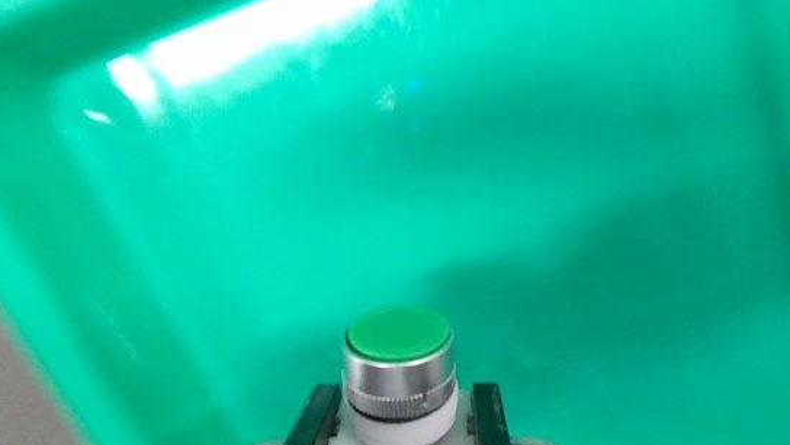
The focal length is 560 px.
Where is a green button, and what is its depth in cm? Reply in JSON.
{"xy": [401, 333], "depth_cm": 13.4}
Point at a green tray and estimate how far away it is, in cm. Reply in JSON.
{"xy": [581, 112], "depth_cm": 17.6}
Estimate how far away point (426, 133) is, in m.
0.177
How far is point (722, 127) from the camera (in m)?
0.178
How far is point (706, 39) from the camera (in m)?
0.171
